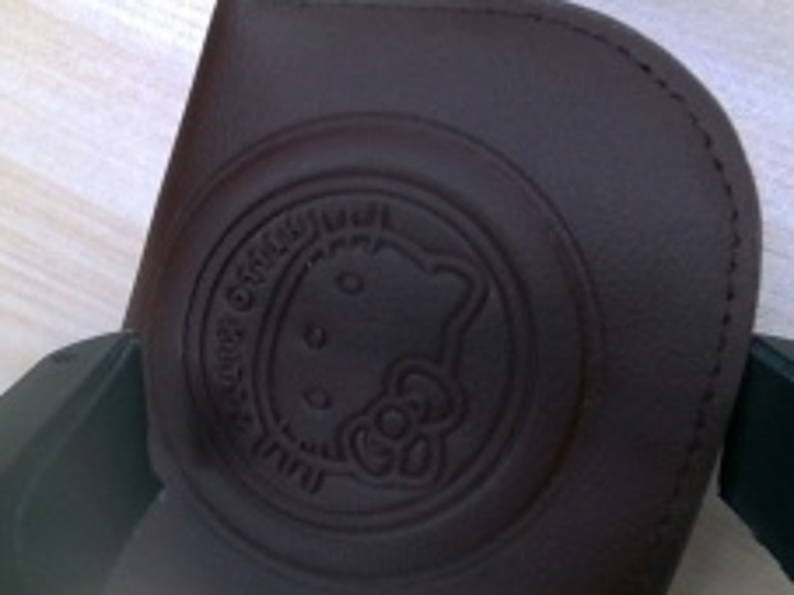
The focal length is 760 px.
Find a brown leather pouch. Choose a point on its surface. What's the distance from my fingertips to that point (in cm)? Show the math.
Where the fingertips would meet: pixel (426, 369), depth ≈ 11.2 cm
Brown leather pouch: pixel (442, 306), depth ≈ 10.1 cm
Forward = object depth - fingertip depth = 10.1 - 11.2 = -1.1 cm
Right of the fingertips ≈ 0.1 cm
Down from the fingertips ≈ -0.9 cm
Distance = √(forward² + right² + down²) = √((-1.1)² + 0.1² + (-0.9)²) = 1.4 cm
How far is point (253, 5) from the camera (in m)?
0.109
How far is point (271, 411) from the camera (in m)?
0.107
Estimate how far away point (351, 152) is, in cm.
10.4
